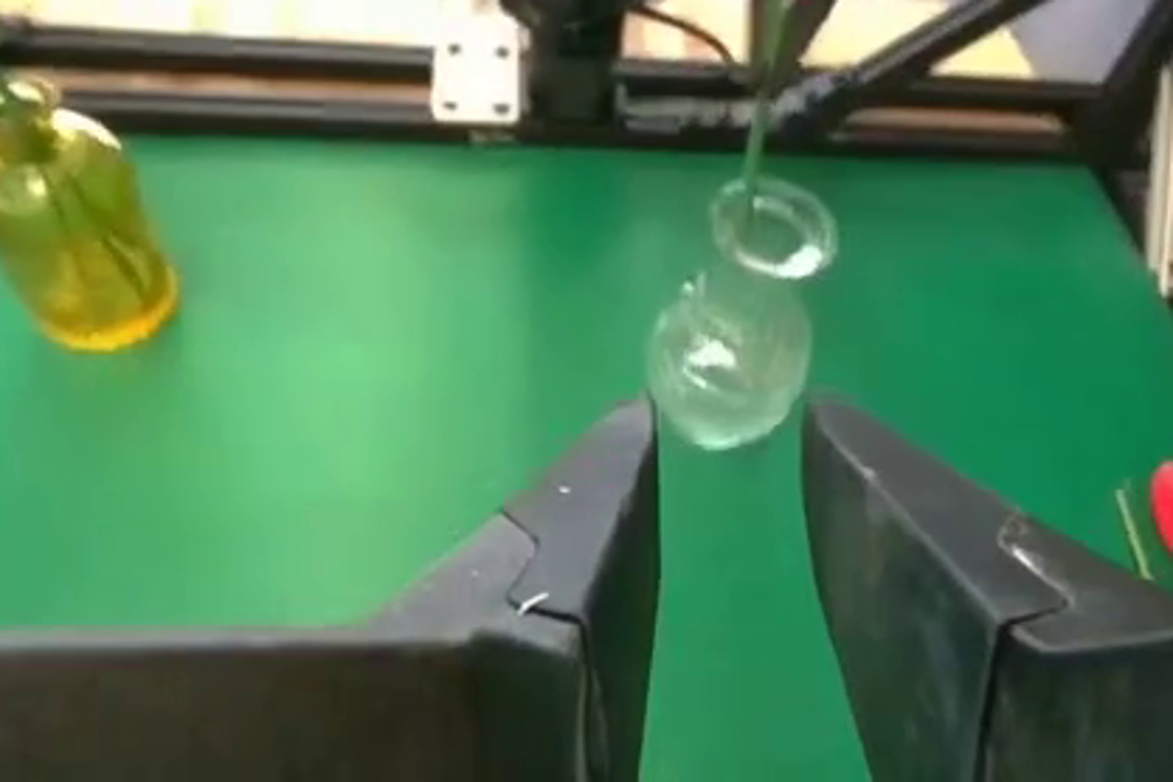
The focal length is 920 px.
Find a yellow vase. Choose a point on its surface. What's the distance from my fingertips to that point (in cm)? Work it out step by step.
Where the fingertips would meet: at (732, 444), depth ≈ 11.0 cm
Yellow vase: at (49, 181), depth ≈ 37.0 cm
Ahead = object depth - fingertip depth = 37.0 - 11.0 = 26.0 cm
Right of the fingertips ≈ -25.5 cm
Down from the fingertips ≈ -6.1 cm
Total distance = √(ahead² + right² + down²) = √(26.0² + (-25.5)² + (-6.1)²) = 36.9 cm
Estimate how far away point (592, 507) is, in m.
0.07
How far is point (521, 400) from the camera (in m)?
0.45
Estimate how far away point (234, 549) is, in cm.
37.9
